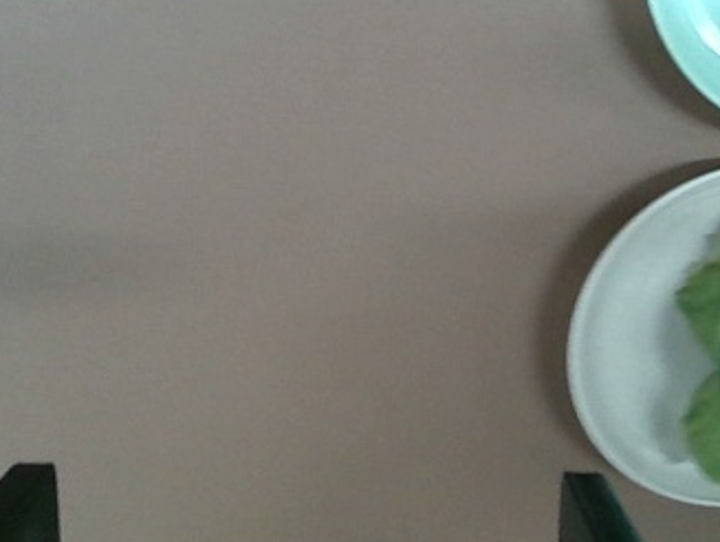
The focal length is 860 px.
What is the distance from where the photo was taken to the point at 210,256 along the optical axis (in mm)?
453

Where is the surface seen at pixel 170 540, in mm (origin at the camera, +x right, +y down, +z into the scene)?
(-111, 157, 517)

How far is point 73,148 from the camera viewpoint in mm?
431

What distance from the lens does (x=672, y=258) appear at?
1.483 feet

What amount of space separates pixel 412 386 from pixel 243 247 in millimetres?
123

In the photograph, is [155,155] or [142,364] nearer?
[155,155]

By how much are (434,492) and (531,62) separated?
0.825ft

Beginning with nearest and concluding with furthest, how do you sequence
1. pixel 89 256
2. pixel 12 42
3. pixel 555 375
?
pixel 12 42 < pixel 89 256 < pixel 555 375

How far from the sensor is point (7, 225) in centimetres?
44.5

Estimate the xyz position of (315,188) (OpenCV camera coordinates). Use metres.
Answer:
(-0.023, -0.043, 0.441)

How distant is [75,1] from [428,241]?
0.702 ft

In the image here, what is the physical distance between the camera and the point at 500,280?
1.515 ft

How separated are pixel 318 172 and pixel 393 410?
5.66 inches

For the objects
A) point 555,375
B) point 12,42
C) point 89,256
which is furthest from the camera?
point 555,375

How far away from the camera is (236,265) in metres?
0.46

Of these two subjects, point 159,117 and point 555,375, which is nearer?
point 159,117

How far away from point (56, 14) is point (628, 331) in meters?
0.34

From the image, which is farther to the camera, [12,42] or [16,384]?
[16,384]

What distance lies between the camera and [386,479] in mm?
504

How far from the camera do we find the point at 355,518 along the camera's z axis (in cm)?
51.3

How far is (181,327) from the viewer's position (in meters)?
0.47

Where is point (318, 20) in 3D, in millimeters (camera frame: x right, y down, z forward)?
(-20, -123, 410)

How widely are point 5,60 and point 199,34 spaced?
0.10 metres
